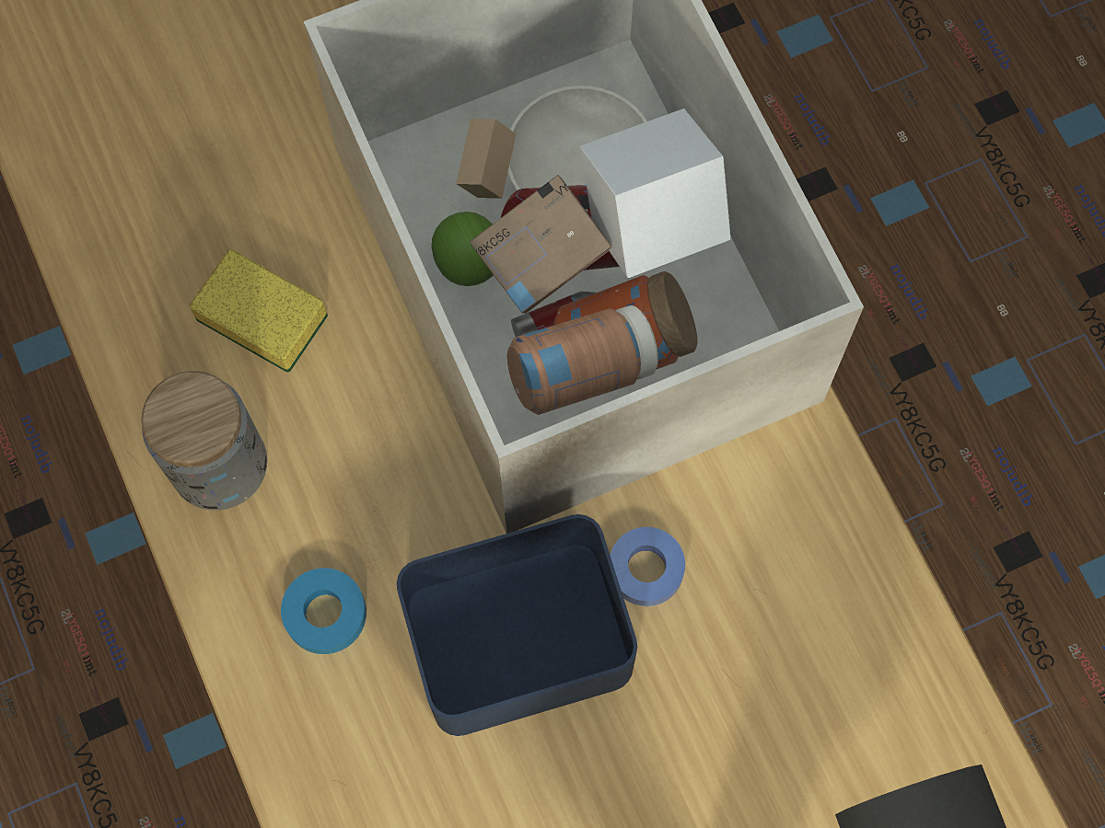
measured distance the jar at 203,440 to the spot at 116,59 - 0.5 metres
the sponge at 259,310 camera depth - 1.6 metres
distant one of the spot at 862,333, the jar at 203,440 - the spot at 862,333
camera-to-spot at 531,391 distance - 1.4 metres
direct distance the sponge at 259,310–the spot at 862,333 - 1.2 metres
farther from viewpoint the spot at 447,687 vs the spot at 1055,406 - the spot at 1055,406
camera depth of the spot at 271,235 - 1.6 metres
